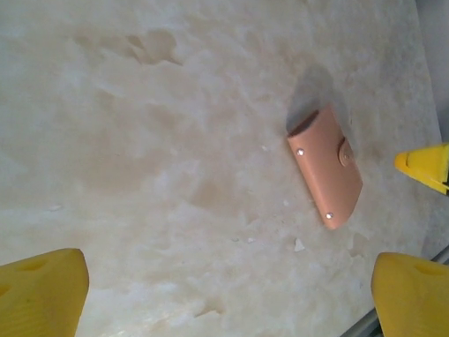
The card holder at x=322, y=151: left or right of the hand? Going by the photo, right.
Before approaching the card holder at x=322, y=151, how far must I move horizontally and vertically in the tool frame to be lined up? It's 8.9cm right and 8.3cm down in the gripper's frame.
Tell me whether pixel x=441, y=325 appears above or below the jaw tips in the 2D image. In the 2D image, pixel x=441, y=325 is below the jaw tips.
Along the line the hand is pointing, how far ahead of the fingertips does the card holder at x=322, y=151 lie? Approx. 22.7cm.
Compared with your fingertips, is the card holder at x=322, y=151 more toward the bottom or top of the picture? The card holder at x=322, y=151 is nearer the top of the picture than the fingertips.
